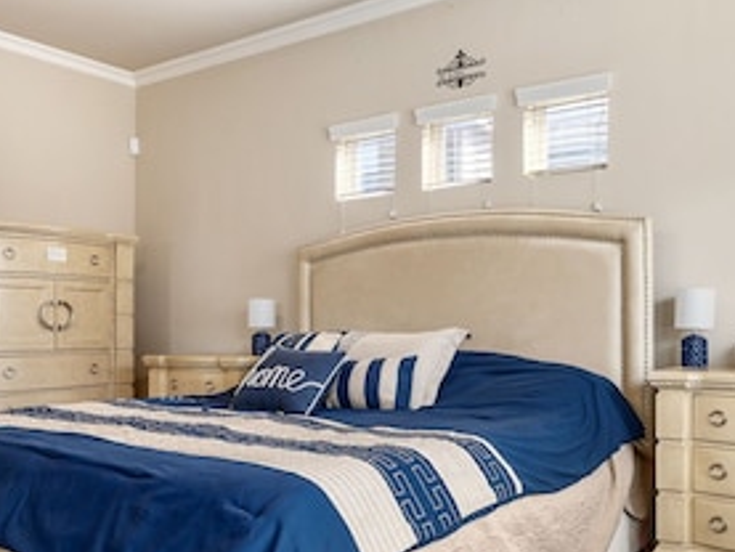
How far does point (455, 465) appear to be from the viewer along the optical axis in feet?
6.88

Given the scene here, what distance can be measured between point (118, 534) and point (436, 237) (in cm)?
246

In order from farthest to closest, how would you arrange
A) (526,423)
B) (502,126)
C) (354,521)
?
(502,126) > (526,423) > (354,521)

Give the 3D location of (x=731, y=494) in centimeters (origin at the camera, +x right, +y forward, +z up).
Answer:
(138, 275, -83)

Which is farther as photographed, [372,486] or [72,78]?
[72,78]

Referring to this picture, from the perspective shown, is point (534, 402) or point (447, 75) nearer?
point (534, 402)

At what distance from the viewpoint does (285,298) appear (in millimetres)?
4892

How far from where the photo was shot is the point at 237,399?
336 cm

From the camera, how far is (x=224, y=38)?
16.9 ft

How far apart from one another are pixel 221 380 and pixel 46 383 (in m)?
1.06

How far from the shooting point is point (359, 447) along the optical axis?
84.4 inches

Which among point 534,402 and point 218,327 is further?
point 218,327

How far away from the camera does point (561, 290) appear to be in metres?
3.42

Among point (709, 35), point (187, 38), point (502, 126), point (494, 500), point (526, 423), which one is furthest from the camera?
point (187, 38)

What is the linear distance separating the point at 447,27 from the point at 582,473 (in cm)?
255

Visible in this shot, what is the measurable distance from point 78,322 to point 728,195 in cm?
384

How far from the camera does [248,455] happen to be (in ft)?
6.78

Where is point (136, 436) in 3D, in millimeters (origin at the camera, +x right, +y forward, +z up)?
(-689, 2432, -495)

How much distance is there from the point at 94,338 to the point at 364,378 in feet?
8.27

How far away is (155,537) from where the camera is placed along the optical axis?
1736 mm

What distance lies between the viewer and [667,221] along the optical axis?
333cm

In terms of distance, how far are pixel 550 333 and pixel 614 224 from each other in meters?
0.56

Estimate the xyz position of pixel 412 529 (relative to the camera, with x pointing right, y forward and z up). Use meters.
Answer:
(0.12, 1.84, -0.61)
